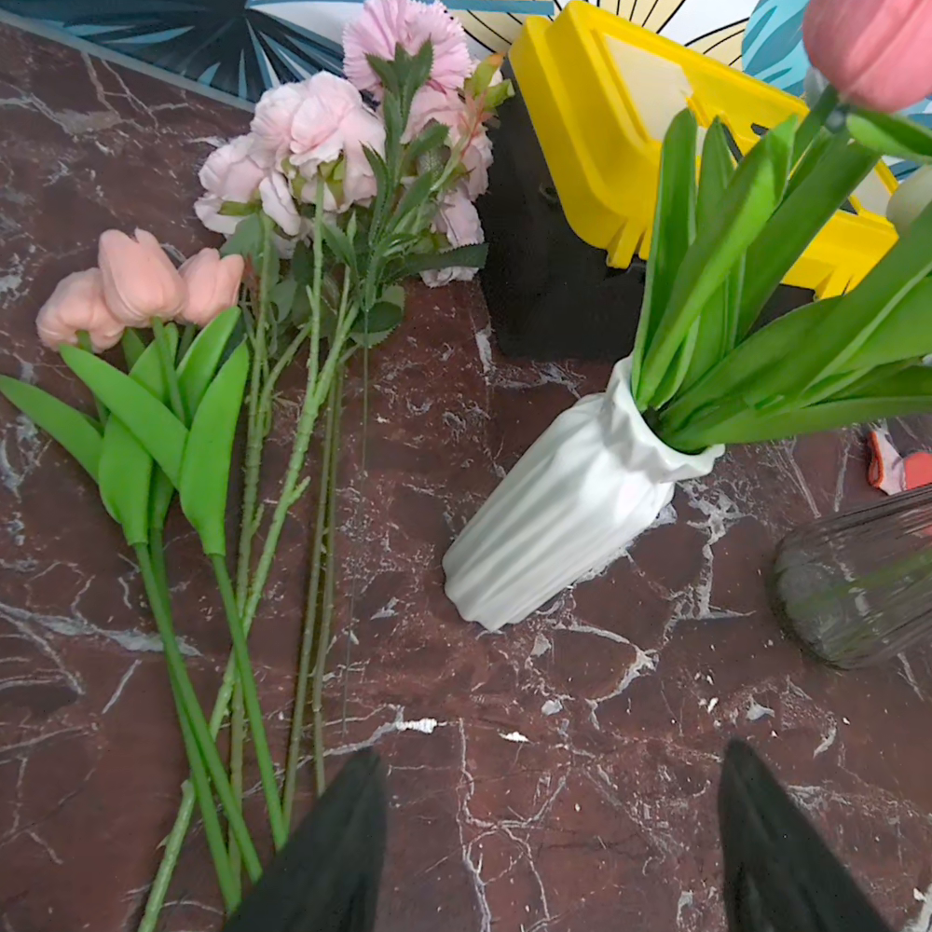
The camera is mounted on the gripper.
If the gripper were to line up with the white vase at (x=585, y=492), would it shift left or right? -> Right
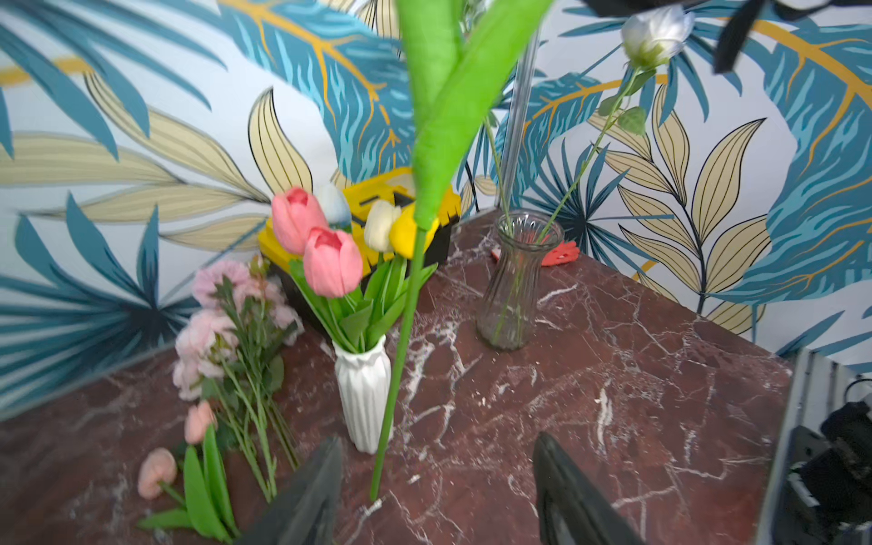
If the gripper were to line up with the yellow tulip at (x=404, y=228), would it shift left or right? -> Left
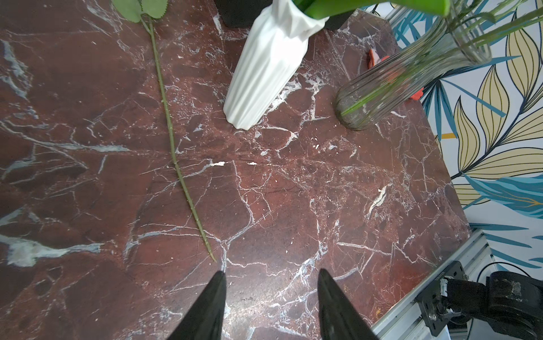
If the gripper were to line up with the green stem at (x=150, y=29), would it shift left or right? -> Left
